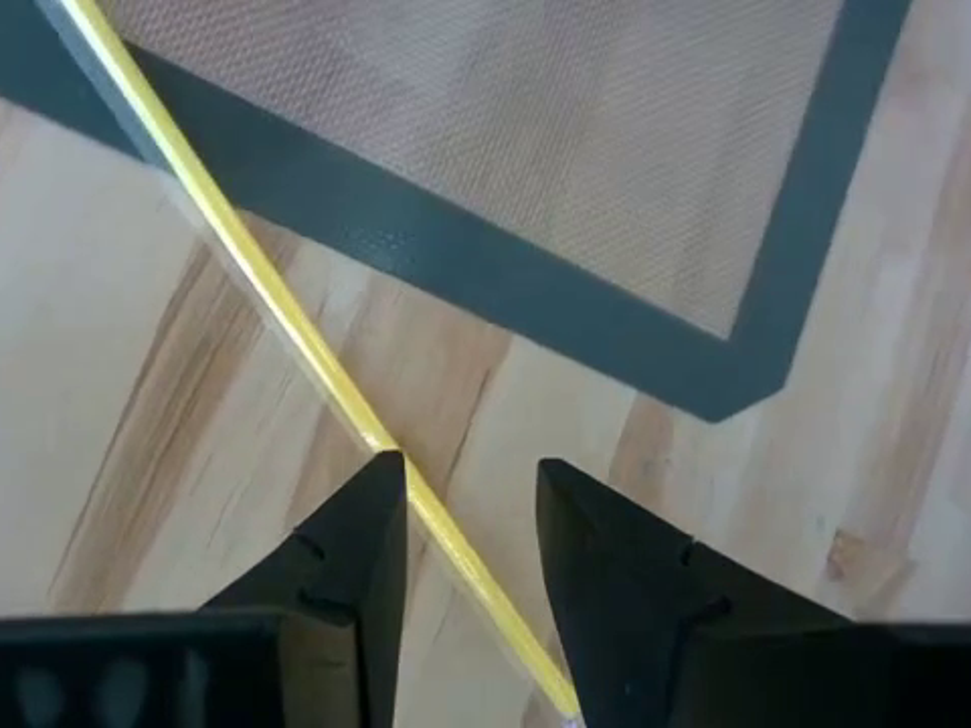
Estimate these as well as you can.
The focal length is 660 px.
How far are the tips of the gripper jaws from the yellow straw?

approximately 10.4 centimetres

